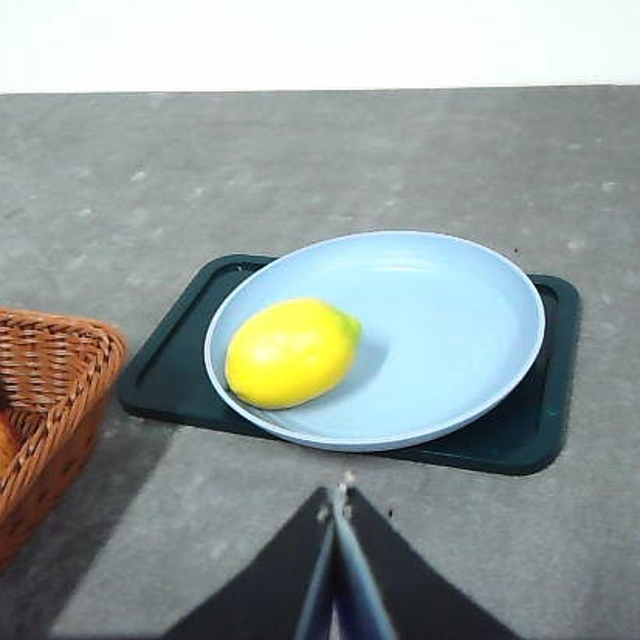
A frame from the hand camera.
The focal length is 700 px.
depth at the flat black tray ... 37.0 cm.
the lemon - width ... 7.0 cm.
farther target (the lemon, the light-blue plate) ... The light-blue plate.
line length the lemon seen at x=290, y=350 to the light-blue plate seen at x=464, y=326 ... 12.0 cm.
